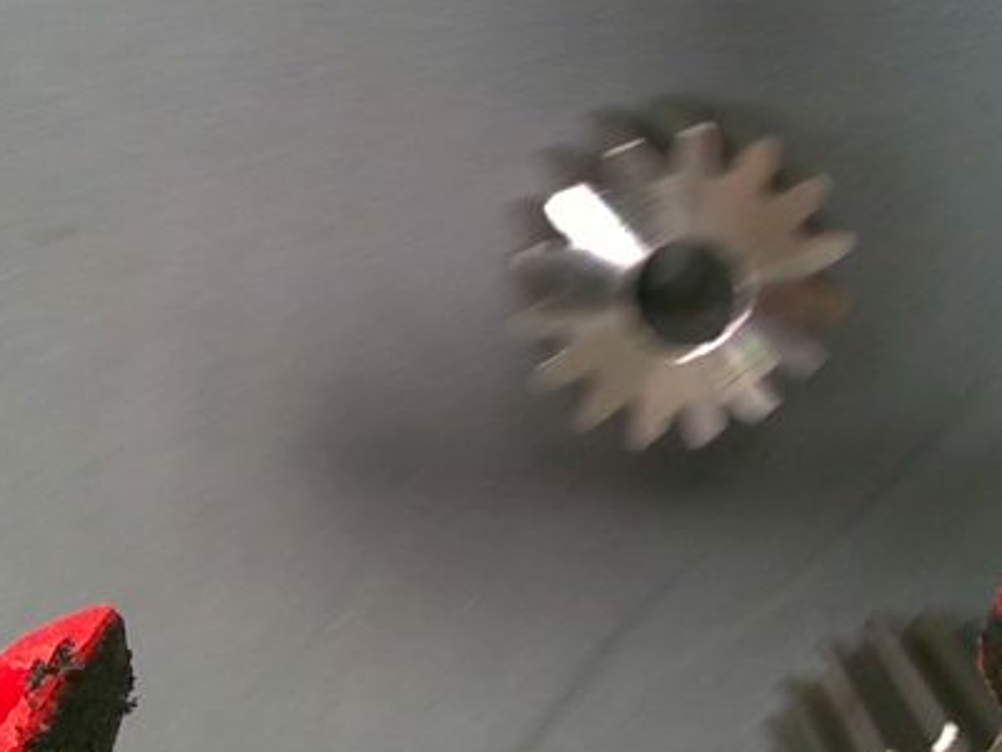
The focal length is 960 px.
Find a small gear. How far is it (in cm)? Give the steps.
Location: (678, 291)
Edge pixels: (545, 344), (816, 226)
Size in the image = sqrt((816 - 545)^2 + (344 - 226)^2) = 296 px
Physical size ≈ 4.2 cm
Distance = focal length * physical size / size in the image = 960 * 4.2 / 296 = 13.6 cm
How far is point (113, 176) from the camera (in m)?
0.138
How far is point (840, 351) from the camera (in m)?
0.155
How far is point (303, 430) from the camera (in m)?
0.155
